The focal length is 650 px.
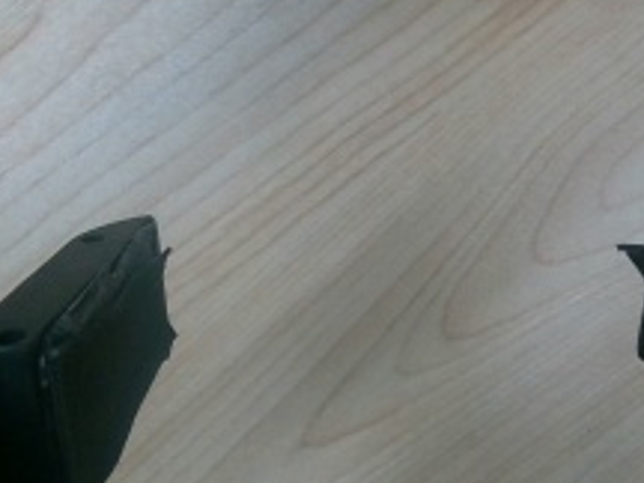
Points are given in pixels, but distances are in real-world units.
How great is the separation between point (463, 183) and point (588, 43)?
0.048 m

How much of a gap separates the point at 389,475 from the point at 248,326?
0.176 ft

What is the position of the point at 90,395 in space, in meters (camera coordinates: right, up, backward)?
(-0.028, -0.019, -0.081)

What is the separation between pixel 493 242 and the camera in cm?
16.5

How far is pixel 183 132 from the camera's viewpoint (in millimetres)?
170

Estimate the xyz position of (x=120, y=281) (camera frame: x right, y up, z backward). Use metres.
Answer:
(-0.028, -0.006, -0.092)

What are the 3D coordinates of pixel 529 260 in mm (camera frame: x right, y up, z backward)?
(53, -5, -164)

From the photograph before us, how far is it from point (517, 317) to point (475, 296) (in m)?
0.012

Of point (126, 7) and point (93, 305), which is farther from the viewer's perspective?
point (126, 7)

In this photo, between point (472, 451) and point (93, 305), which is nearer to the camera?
point (93, 305)

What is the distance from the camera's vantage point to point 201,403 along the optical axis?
0.558ft

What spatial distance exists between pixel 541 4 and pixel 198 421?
139mm

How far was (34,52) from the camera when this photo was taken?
0.173 metres

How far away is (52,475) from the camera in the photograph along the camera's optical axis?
0.244ft

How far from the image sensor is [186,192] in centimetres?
17.0

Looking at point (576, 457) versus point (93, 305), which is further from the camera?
point (576, 457)

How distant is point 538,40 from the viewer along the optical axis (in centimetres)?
16.3

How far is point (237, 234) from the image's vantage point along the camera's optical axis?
16.9cm

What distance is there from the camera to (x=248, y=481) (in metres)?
0.169

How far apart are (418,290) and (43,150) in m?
0.104

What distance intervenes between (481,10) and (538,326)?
0.082 m
